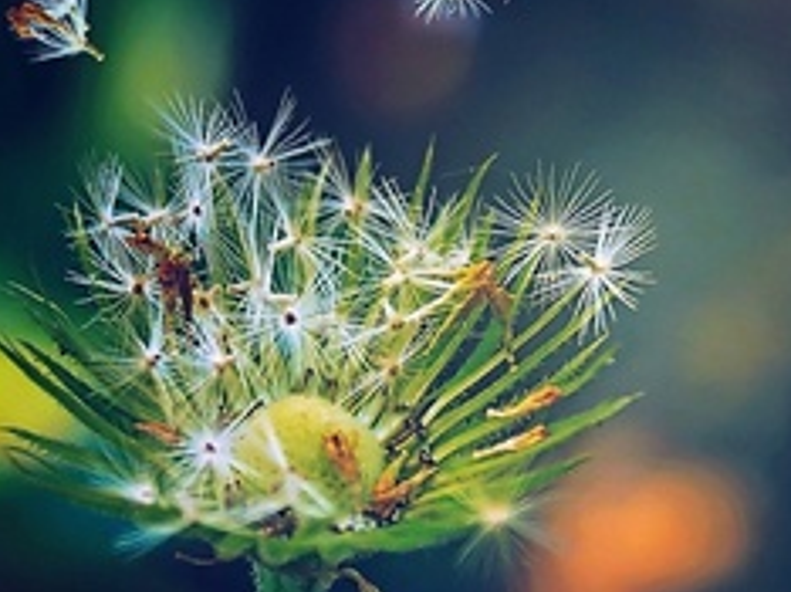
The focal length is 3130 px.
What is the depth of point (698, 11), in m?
0.177
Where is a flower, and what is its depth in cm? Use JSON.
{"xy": [319, 350], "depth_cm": 16.9}
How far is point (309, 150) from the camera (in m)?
0.175
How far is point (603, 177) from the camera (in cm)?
17.6
